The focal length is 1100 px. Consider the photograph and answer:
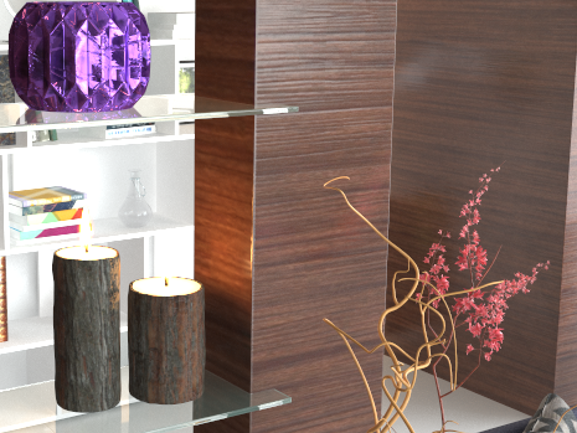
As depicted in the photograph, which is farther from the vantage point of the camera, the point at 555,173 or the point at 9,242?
the point at 555,173

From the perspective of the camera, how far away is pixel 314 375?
116 cm

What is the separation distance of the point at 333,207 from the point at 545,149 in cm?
324

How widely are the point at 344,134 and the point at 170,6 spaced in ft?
10.9

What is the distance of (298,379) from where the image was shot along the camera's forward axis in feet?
3.76

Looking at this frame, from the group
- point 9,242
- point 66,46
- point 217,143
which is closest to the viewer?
point 66,46

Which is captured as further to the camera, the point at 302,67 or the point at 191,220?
the point at 191,220

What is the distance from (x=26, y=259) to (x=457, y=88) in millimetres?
1869

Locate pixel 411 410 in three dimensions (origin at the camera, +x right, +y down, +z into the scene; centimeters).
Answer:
(48, 77, 446)

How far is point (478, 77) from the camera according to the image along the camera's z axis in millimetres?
4459

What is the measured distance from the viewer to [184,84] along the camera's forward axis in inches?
174

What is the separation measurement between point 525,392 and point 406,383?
3.74m

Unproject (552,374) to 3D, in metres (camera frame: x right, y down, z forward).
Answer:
(1.00, 0.60, 4.33)

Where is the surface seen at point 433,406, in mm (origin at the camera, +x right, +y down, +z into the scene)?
(574, 760, 4502)

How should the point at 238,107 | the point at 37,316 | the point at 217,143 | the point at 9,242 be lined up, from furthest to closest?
the point at 37,316 → the point at 9,242 → the point at 217,143 → the point at 238,107

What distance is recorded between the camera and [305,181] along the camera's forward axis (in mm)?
1104

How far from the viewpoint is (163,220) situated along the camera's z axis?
4315 mm

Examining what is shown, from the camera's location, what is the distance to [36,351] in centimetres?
413

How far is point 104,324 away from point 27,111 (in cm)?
21

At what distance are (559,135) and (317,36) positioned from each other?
10.6 ft

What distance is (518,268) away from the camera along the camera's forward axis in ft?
14.5

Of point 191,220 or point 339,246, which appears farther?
point 191,220

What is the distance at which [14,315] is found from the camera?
417cm
